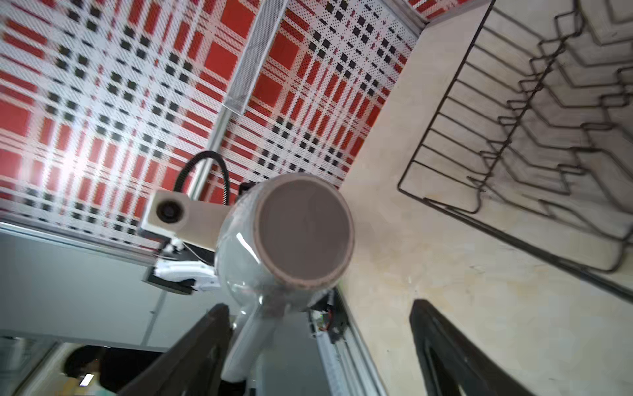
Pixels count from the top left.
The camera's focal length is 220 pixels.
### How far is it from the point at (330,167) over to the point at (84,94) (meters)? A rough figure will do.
0.71

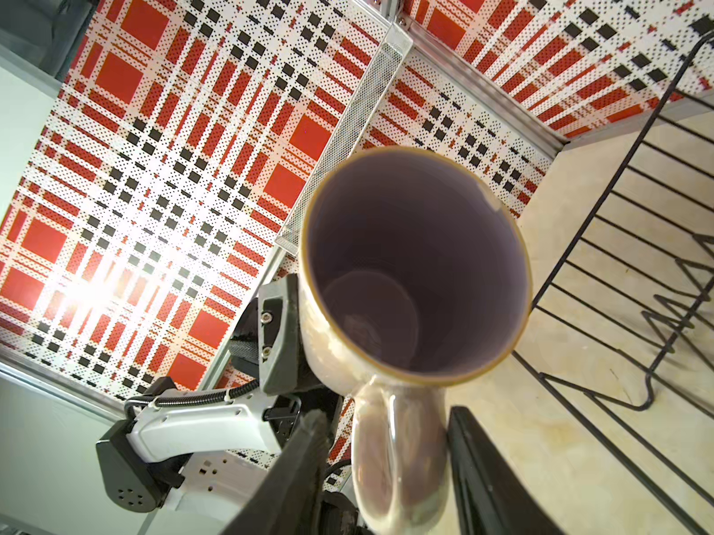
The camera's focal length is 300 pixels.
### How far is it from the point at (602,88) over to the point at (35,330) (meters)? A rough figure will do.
1.24

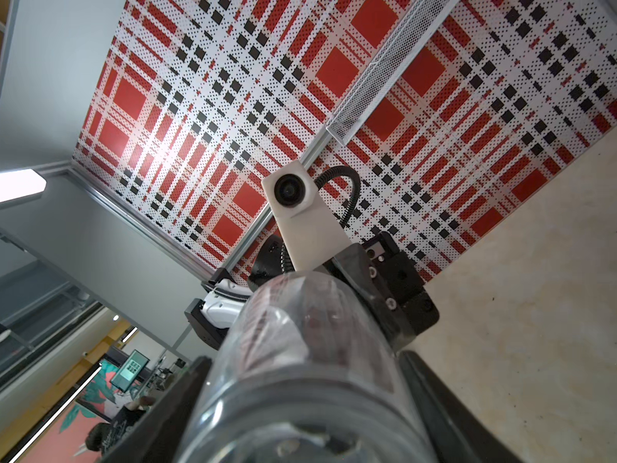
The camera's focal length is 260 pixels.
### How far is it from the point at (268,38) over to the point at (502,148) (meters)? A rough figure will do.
0.57

